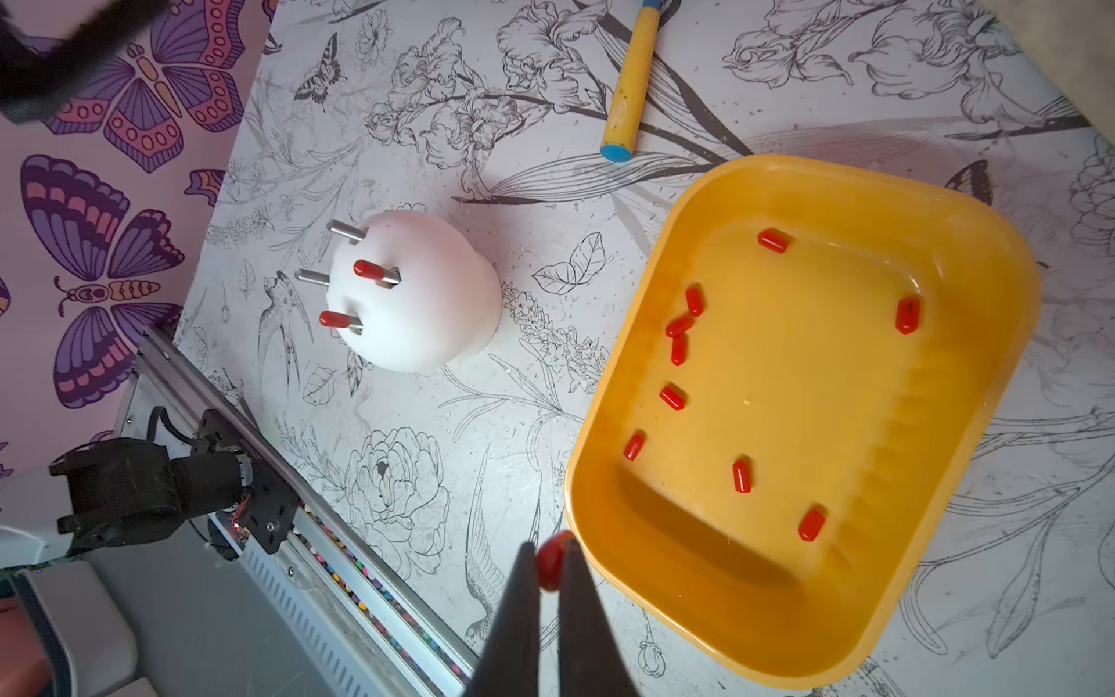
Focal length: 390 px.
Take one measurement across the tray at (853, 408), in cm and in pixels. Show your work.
Actual size ≈ 24.4 cm
Edge pixels: (675, 628), (899, 178)
Apparent size = sqrt((899 - 675)^2 + (628 - 178)^2) = 503 px
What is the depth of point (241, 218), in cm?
51.5
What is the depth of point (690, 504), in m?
0.274
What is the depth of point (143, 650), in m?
0.539
